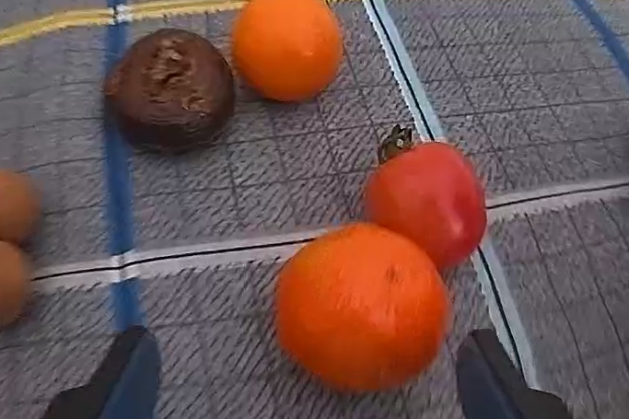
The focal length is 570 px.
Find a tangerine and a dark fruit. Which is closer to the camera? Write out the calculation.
Tangerine: at (362, 306), depth ≈ 11.9 cm
Dark fruit: at (168, 94), depth ≈ 16.3 cm
Depths: 11.9 < 16.3
Closer: tangerine
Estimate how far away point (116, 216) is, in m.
0.163
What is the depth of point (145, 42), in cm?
17.0
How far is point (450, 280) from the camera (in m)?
0.159
